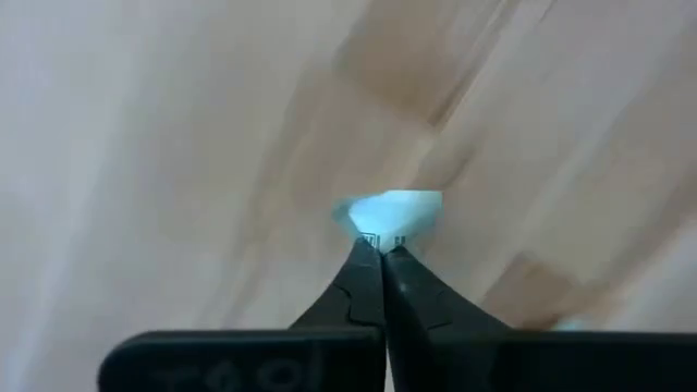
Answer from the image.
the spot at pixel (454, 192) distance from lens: 11.4 centimeters
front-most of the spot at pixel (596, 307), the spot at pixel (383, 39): The spot at pixel (383, 39)
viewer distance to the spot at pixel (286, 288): 12.2 centimeters
